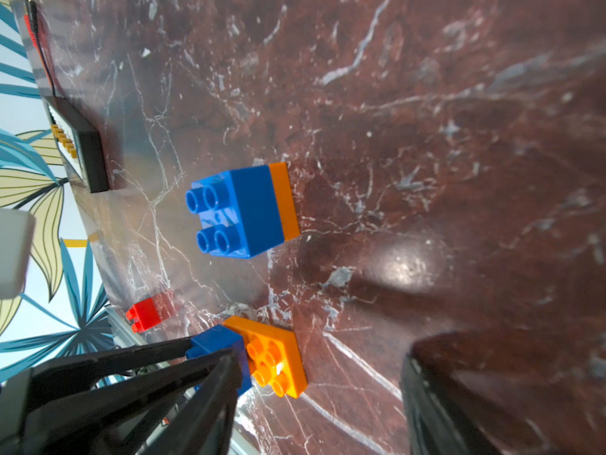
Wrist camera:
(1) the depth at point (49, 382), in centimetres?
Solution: ~12.8 centimetres
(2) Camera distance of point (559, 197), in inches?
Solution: ~2.2 inches
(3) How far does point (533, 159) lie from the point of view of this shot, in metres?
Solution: ~0.058 metres
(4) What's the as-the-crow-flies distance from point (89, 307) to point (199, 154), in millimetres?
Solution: ~624 millimetres
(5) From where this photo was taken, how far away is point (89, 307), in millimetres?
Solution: ~591 millimetres
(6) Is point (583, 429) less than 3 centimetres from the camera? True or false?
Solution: false
